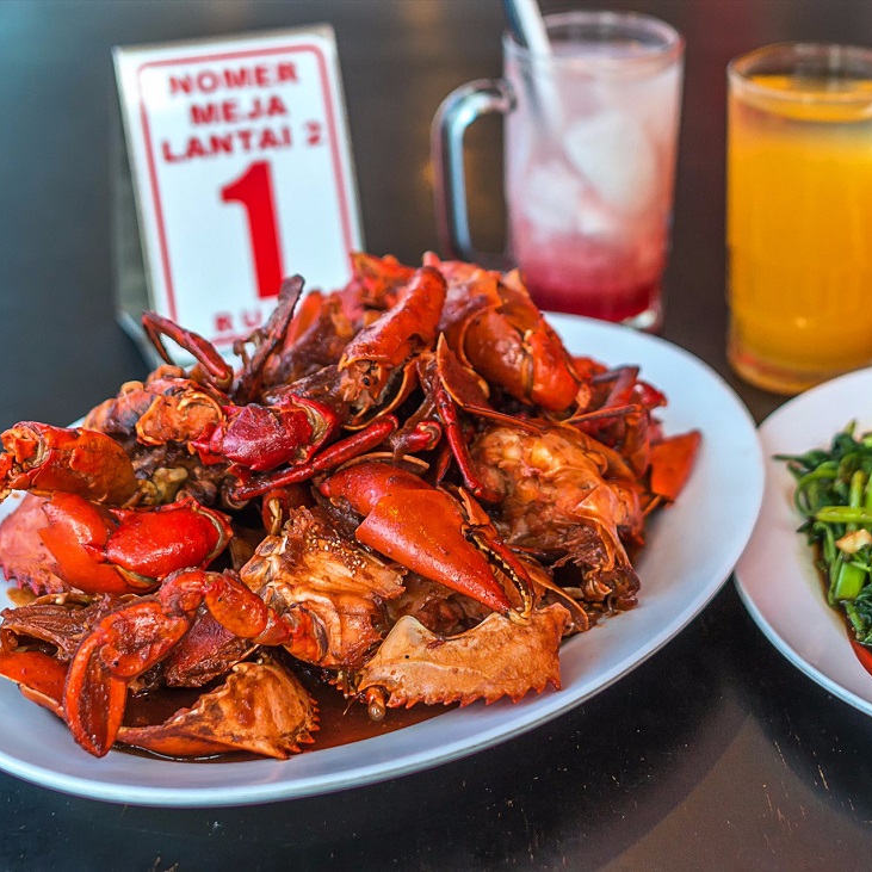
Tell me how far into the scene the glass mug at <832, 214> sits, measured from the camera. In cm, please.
It's about 67.8 centimeters away.

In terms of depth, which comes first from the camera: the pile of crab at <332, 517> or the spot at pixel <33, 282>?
The pile of crab at <332, 517>, it seems.

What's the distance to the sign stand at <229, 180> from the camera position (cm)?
I'd say 70.2 centimeters.

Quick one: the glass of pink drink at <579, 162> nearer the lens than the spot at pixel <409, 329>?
Nope

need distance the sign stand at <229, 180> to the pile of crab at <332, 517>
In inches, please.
Around 8.9 inches, point to point.

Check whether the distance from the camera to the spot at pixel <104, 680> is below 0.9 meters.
Yep

